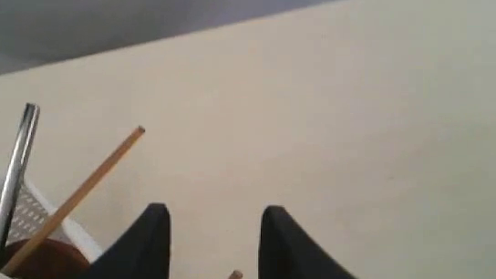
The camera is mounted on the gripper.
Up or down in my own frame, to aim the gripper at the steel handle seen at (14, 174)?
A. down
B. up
A
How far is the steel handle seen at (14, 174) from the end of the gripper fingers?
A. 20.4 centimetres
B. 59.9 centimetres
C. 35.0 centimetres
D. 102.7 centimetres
A
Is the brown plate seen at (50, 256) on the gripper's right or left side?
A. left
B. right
A
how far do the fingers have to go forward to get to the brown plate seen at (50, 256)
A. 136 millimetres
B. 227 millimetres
A
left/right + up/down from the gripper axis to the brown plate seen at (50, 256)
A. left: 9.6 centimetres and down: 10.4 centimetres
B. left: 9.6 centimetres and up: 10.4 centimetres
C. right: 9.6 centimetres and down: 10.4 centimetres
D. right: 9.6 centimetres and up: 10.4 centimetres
A
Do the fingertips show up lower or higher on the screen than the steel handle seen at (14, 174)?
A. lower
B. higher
A
